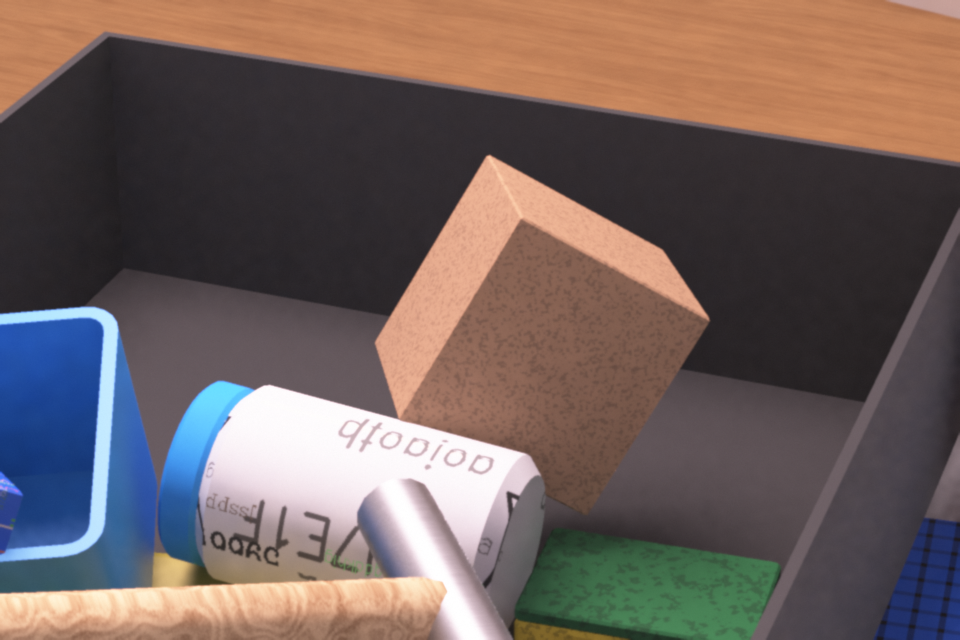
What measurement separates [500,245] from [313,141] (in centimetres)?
25.6

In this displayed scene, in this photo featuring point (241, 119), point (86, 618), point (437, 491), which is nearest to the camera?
point (86, 618)

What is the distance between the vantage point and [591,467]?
3.332ft

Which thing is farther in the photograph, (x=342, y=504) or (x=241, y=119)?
(x=241, y=119)

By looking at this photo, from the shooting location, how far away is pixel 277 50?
3.520m

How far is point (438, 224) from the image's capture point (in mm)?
1222

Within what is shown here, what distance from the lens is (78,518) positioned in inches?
40.77

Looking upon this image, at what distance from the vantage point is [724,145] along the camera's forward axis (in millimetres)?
1155

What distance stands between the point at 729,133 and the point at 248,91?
0.722ft

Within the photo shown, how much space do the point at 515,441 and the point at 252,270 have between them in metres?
0.293

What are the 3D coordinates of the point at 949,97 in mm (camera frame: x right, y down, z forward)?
(577, -274, 3402)

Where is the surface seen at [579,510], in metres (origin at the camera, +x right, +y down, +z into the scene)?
(0.037, 0.070, 1.021)

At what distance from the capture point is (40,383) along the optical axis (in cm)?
101.5

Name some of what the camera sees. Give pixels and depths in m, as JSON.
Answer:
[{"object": "box", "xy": [539, 332], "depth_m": 0.996}]

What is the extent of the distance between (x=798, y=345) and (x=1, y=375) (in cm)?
35.7

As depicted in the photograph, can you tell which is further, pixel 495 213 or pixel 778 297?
pixel 778 297

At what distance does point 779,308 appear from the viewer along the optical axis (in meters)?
1.182

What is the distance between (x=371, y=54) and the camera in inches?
138.21
